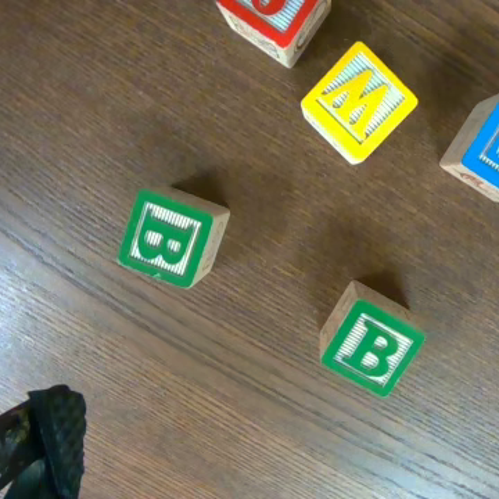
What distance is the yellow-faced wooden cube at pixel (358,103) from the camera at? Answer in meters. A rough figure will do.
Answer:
0.15 m
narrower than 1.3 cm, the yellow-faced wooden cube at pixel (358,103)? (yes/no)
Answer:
no
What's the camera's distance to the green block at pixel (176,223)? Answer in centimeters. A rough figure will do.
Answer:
17 cm
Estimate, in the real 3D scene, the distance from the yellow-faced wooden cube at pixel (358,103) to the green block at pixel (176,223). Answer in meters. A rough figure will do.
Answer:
0.08 m
